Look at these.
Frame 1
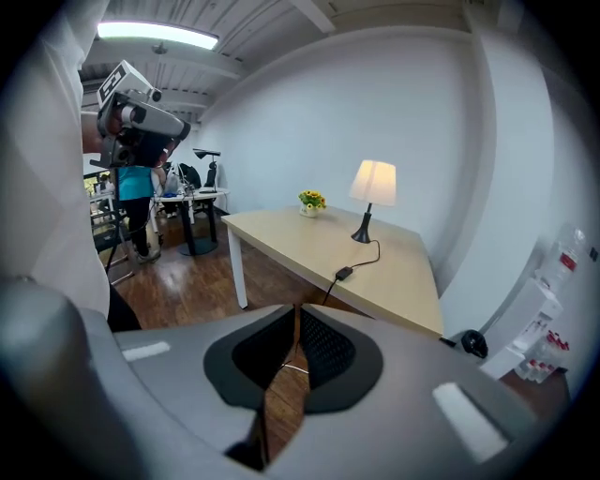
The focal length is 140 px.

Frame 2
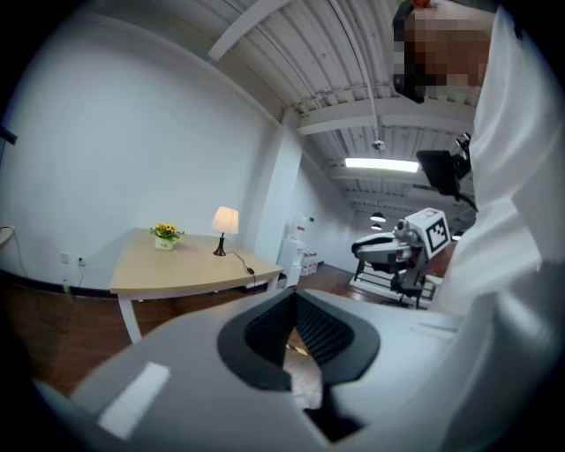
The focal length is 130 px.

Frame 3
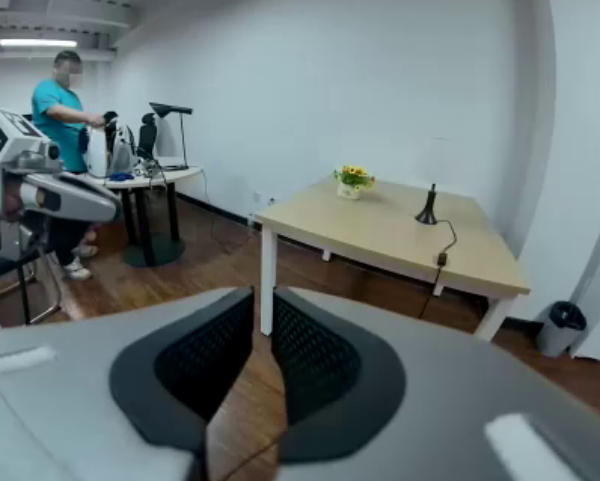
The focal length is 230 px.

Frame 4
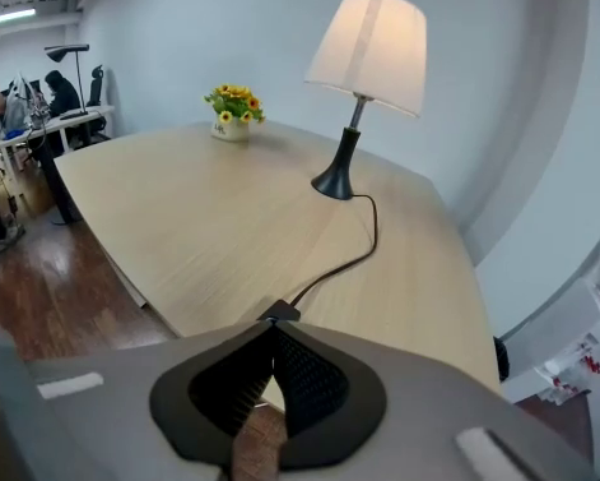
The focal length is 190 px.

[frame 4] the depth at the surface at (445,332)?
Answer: 7.7in, roughly.
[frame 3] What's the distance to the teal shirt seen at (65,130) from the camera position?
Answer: Around 33.7in.
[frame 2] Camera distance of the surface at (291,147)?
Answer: Somewhere near 72.0in.
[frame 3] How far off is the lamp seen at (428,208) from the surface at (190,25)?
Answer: The distance is about 117.3in.
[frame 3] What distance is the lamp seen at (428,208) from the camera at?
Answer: The lamp seen at (428,208) sits about 35.8in away.
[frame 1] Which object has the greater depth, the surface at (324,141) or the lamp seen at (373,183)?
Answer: The surface at (324,141) is farther.
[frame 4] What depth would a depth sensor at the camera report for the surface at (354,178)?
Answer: The camera is 19.4in from the surface at (354,178).
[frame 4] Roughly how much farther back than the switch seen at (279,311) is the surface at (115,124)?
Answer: By about 61.3in.
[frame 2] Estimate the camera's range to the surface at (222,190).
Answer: Approximately 55.6in.
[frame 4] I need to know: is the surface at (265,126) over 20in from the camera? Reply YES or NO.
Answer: YES
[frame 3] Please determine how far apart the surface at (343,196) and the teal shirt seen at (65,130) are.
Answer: They're about 69.1in apart.
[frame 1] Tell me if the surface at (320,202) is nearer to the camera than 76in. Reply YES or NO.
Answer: YES
